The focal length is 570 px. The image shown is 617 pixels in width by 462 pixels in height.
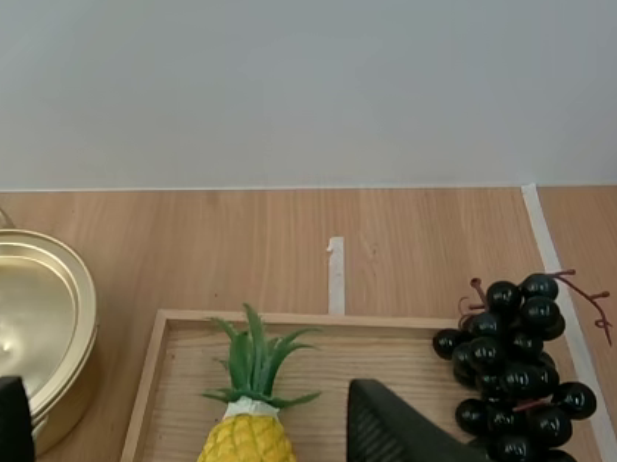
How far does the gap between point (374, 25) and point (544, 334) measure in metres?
0.23

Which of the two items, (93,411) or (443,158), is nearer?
(93,411)

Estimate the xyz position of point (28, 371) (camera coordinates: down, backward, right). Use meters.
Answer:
(0.084, -0.324, -0.168)

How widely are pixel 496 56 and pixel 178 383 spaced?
31.9cm

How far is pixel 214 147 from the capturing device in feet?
1.60

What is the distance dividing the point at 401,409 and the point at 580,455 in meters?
0.32

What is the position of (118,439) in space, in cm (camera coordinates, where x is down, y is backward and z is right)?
(14.1, -36.9, -12.8)

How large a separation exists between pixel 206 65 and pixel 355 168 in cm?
15.6

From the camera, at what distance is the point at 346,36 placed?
0.41 metres

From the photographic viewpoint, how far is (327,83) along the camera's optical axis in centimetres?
43.7

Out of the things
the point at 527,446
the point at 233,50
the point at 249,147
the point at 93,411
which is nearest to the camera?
the point at 527,446

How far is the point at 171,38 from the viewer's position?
408 millimetres

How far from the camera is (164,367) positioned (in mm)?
394

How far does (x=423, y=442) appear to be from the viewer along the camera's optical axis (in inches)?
3.37

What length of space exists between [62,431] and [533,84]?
1.348 ft

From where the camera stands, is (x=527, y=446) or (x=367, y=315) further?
(x=367, y=315)

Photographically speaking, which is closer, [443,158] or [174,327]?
[174,327]

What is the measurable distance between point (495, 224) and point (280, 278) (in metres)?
0.18

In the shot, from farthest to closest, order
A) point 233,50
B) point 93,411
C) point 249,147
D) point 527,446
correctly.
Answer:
point 249,147
point 233,50
point 93,411
point 527,446

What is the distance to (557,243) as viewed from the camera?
0.47m

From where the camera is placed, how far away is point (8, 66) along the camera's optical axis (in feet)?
1.40

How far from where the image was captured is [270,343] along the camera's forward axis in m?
0.37

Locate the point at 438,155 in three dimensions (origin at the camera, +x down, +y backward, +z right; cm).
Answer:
(-6.3, -48.9, 10.6)
